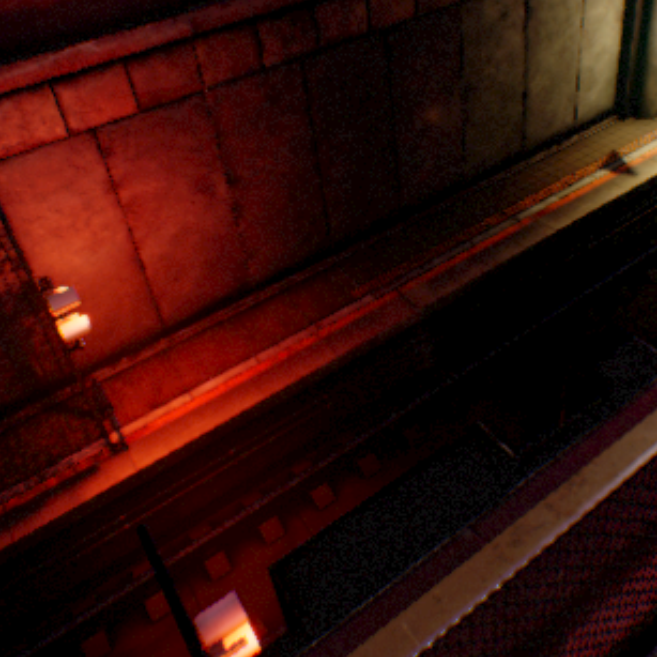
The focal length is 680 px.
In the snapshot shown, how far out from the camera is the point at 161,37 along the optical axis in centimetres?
1069

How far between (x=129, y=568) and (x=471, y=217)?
10.1 meters

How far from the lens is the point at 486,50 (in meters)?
14.8

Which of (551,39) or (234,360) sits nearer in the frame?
(234,360)

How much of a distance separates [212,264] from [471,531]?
11.8 metres

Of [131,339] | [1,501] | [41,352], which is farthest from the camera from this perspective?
[131,339]

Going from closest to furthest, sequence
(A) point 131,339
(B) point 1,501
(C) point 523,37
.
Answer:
(B) point 1,501 → (A) point 131,339 → (C) point 523,37

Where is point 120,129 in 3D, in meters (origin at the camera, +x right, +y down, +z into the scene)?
(-3.53, -3.44, 11.44)

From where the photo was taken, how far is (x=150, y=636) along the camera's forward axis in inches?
457

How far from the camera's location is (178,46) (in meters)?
11.1

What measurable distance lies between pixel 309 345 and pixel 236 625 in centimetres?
750

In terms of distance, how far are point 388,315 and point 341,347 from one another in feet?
4.08

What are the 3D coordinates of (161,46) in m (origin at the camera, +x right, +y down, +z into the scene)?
(-2.76, -4.69, 10.80)

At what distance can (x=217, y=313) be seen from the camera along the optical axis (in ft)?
48.1

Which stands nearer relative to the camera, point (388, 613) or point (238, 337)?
point (388, 613)

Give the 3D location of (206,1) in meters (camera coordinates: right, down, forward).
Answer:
(-2.10, -5.65, 11.07)

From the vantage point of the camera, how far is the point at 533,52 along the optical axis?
15607 millimetres

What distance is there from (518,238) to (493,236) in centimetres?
58

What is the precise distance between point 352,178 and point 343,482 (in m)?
6.24

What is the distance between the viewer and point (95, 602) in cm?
1195

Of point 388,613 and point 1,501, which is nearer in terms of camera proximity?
point 388,613

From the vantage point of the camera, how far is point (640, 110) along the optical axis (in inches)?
715

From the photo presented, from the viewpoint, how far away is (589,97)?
57.8ft
